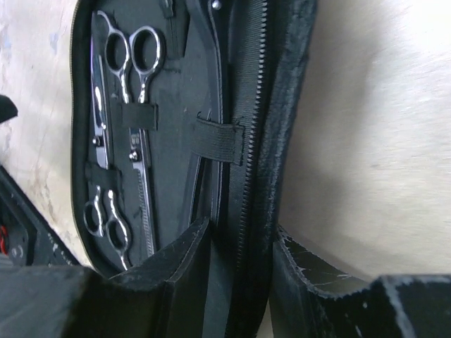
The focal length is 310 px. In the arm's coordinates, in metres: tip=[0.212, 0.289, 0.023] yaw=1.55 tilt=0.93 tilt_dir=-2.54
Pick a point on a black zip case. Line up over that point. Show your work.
Black zip case: at (180, 141)
Spot straight below the gripper: (251, 222)
Error right in the picture: about -0.042 m
Error up in the picture: about 0.041 m
Picture right, in the arm's axes = (cos(yaw), sin(yaw)) = (cos(1.55), sin(1.55)) = (0.021, 1.000)
Picture up, in the arm's axes = (-sin(yaw), cos(yaw)) = (-1.000, 0.021)
Move = error right * picture right + error up * picture up = -0.042 * (0.021, 1.000) + 0.041 * (-1.000, 0.021) = (-0.042, -0.041) m
Goal = tip + move = (0.212, 0.289) + (-0.042, -0.041) = (0.170, 0.248) m
Distance to move = sqrt((-0.042)^2 + (-0.041)^2) = 0.059 m
Lined up before the move (within 0.02 m)? 0.059 >= 0.02, so no
